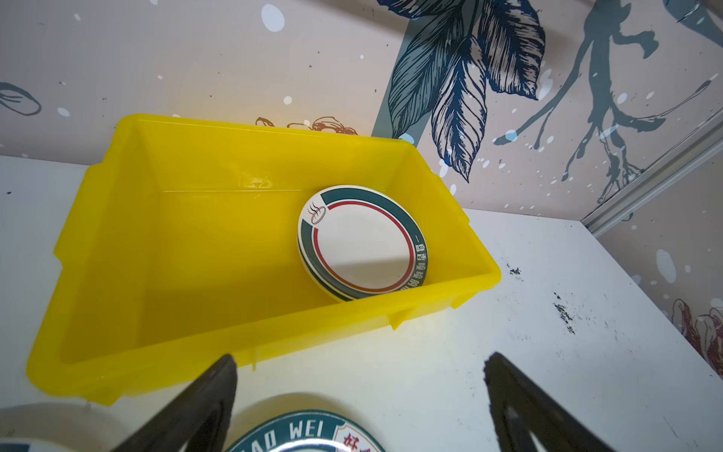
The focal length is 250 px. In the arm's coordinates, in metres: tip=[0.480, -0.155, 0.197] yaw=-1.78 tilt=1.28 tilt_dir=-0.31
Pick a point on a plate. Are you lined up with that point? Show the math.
Plate: pixel (362, 245)
Spot straight below the gripper: (293, 441)
Error right in the picture ≈ 0.057 m
Error up in the picture ≈ 0.194 m
Picture right, in the arm's axes = (cos(yaw), sin(yaw)) = (cos(-1.78), sin(-1.78)) = (-0.208, -0.978)
Picture up, in the arm's axes = (-sin(yaw), cos(yaw)) = (0.978, -0.208)
Move = error right · picture right + error up · picture up = 0.057 · (-0.208, -0.978) + 0.194 · (0.978, -0.208) = (0.178, -0.096) m
New position = tip + move = (0.480, -0.155) + (0.178, -0.096) = (0.658, -0.251) m
Length of the move = √(0.178² + (-0.096)²) = 0.202 m
Lined up (within 0.02 m)? 0.202 ≥ 0.02, so no
